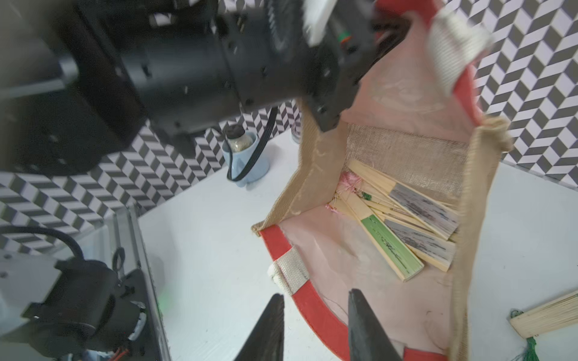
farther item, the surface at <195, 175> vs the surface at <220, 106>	The surface at <195, 175>.
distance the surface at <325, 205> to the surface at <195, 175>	0.36 m.
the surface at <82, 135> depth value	0.10 m.
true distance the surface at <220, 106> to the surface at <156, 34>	0.04 m.
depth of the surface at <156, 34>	0.10 m.
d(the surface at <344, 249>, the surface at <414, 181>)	0.16 m.
